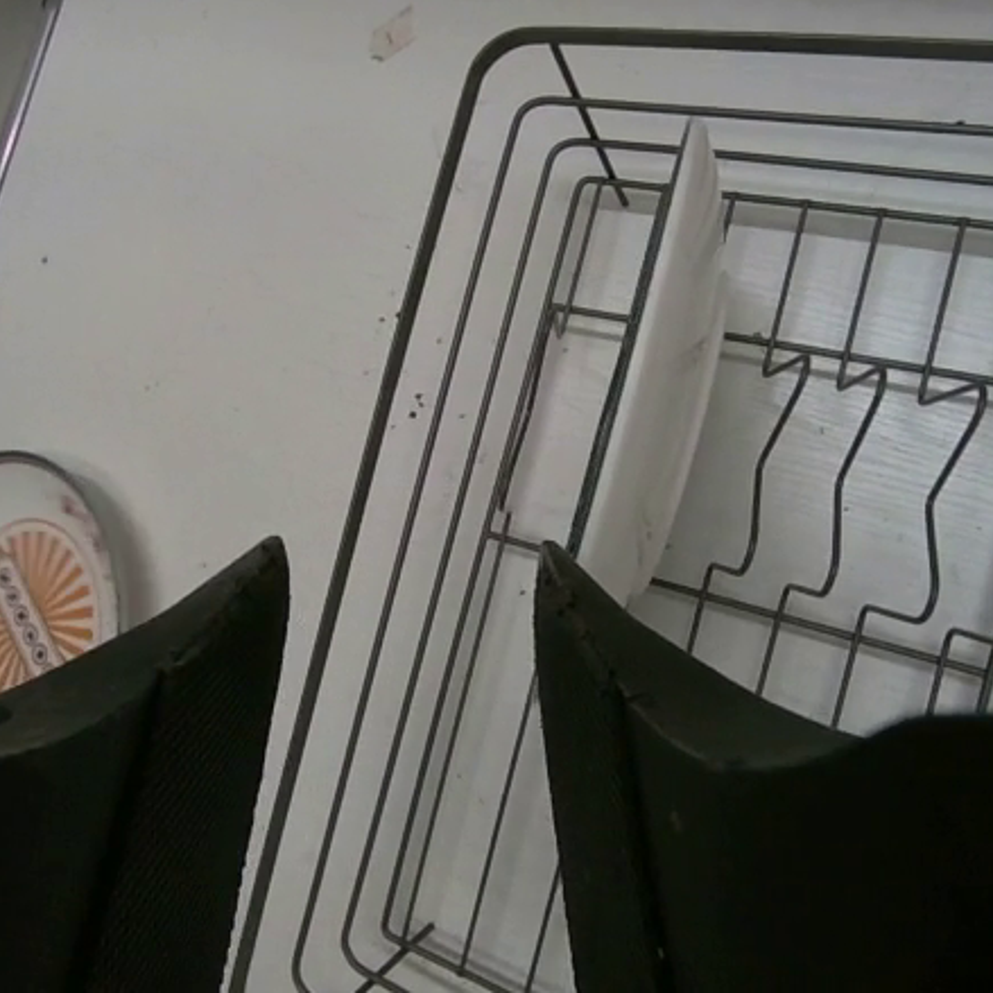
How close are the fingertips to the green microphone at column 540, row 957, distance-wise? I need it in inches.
Not visible
